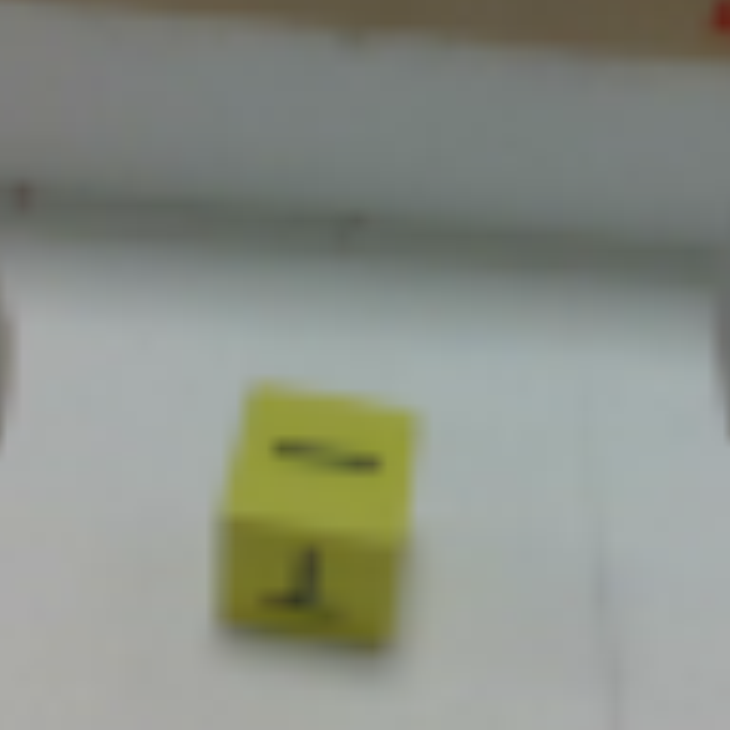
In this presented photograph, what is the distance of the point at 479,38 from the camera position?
1.139ft

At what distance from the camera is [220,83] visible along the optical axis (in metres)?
0.379

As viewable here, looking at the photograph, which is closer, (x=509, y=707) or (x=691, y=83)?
(x=509, y=707)

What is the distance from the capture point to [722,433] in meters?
0.367

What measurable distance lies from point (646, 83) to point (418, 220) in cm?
7.1

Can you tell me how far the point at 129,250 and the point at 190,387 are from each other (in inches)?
1.88

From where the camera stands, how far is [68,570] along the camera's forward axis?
0.331m

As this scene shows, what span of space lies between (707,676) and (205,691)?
100 millimetres

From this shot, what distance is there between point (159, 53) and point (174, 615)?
0.132 m

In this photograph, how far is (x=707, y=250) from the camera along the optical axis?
409 mm

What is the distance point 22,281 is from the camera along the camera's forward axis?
384 mm

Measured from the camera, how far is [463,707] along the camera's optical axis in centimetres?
31.4

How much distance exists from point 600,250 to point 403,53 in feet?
0.256

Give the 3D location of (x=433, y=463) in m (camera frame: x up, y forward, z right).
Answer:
(-0.022, 0.354, 0.015)

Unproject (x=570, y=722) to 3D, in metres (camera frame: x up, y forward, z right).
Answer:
(-0.070, 0.313, 0.040)

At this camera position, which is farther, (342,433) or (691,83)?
(691,83)

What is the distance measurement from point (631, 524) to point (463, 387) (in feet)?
0.170

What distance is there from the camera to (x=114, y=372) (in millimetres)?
368

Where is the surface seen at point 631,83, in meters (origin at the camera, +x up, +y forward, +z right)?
(0.066, 0.370, 0.062)

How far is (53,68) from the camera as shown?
1.238ft
